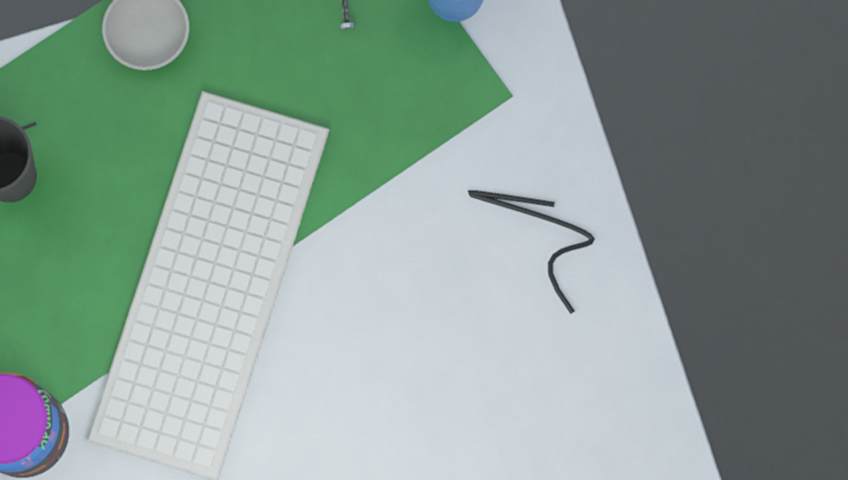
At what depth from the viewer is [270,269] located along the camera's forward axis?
2220 mm

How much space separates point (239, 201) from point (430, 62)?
0.771 feet

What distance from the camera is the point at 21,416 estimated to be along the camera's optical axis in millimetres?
2076

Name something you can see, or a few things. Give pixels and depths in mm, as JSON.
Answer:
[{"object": "bowl", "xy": [145, 32], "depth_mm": 2275}]

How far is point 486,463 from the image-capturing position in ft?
7.240

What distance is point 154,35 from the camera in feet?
7.462

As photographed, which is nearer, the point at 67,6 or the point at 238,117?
the point at 238,117

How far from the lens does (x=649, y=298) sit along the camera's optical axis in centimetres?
223.7

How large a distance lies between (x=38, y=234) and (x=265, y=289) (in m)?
0.230

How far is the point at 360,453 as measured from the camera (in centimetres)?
220.8

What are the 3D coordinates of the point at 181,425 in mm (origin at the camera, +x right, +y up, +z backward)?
(-231, -176, -2192)

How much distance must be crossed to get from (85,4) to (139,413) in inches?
43.62

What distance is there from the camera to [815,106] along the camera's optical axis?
10.332 feet

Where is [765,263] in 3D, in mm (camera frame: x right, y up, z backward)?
(461, -32, -3109)

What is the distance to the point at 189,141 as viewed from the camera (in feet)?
7.365

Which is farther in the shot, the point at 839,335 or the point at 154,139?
the point at 839,335

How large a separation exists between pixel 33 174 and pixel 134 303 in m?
0.157

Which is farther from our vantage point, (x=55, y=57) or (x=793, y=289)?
(x=793, y=289)
